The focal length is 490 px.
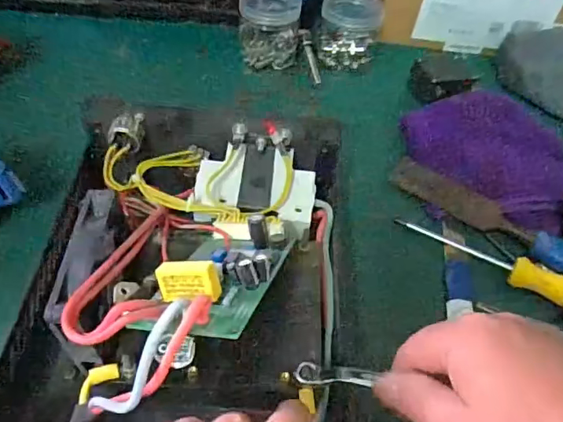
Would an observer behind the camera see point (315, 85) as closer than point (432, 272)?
No

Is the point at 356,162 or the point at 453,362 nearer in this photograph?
the point at 453,362

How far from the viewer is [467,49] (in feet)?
1.943

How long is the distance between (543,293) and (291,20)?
35.2 cm

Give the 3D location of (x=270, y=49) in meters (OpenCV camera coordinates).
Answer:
(-0.011, -0.169, 0.520)

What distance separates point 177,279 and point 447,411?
0.127m

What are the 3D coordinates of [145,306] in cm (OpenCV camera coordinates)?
(-5.8, 4.1, 21.4)

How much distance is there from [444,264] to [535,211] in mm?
93

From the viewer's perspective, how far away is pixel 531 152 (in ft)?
1.467

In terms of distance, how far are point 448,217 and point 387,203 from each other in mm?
51

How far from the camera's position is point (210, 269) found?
22.0 centimetres

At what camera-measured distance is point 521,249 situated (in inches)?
15.37

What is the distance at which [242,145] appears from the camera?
326 mm

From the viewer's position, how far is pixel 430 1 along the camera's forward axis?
545 millimetres

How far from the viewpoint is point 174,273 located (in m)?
0.223

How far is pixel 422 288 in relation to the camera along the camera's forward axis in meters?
0.367

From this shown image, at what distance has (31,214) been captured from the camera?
0.369 metres

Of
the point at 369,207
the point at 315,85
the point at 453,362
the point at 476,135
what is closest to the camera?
the point at 453,362

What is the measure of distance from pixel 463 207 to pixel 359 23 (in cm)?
23.1

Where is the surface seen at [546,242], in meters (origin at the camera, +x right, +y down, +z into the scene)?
(0.209, 0.025, 0.389)

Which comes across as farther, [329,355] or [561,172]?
[561,172]

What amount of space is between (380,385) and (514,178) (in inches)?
10.56

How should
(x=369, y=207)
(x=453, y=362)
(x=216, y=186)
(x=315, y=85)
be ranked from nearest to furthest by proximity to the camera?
(x=453, y=362) → (x=216, y=186) → (x=369, y=207) → (x=315, y=85)
